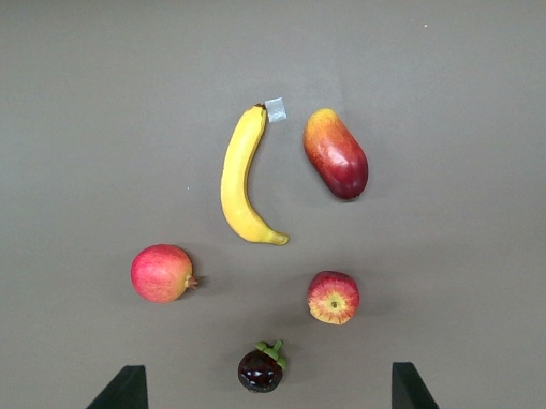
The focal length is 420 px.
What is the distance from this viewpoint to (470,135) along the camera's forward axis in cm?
55.1

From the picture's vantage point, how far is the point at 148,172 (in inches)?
23.26

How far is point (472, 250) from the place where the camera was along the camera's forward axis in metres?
0.560

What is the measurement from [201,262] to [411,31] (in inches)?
16.81

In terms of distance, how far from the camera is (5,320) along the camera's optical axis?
62.5 centimetres

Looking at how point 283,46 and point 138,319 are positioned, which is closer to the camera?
point 283,46

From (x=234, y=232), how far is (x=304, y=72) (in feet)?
0.787

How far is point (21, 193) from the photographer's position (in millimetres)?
608

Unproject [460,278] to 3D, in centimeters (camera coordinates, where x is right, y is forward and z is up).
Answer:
(26.4, 56.4, -10.5)

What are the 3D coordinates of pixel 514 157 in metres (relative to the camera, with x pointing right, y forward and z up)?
(0.330, 0.548, 0.064)

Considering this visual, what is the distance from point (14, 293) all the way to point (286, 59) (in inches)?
20.29

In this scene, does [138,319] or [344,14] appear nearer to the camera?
[344,14]

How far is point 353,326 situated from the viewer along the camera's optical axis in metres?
0.583

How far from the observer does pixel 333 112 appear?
0.536m

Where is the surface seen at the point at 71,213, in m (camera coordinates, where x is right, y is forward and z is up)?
(-0.285, 0.604, -0.013)

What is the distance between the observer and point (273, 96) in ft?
1.867

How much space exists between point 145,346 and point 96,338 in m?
0.074

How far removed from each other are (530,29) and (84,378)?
79.7cm

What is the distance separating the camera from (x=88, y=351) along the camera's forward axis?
0.619 meters

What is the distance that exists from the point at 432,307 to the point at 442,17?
1.298 ft

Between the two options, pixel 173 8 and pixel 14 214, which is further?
pixel 14 214
